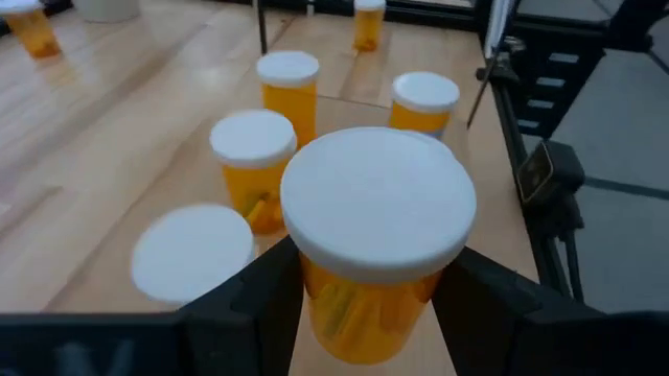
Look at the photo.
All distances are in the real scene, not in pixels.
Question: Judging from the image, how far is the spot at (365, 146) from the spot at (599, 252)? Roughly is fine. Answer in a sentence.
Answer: The spot at (365, 146) and the spot at (599, 252) sit about 1.57 metres from each other.

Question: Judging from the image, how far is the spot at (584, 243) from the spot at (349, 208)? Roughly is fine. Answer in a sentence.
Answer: The spot at (584, 243) and the spot at (349, 208) sit about 1.57 metres from each other.

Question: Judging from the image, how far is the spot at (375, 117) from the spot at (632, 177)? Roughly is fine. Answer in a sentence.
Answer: The spot at (375, 117) and the spot at (632, 177) sit about 1.78 metres from each other.

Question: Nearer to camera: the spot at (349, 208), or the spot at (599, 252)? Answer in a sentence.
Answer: In the comparison between the spot at (349, 208) and the spot at (599, 252), the closer to the camera is the spot at (349, 208).

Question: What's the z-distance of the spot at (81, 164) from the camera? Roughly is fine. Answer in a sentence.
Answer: The camera's distance to the spot at (81, 164) comes out to 0.32 metres.

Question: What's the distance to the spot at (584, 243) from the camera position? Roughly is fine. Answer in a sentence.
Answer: The image puts the spot at (584, 243) at a depth of 1.30 metres.

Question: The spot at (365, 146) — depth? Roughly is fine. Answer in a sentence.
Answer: In this image, the depth of the spot at (365, 146) is roughly 0.09 metres.

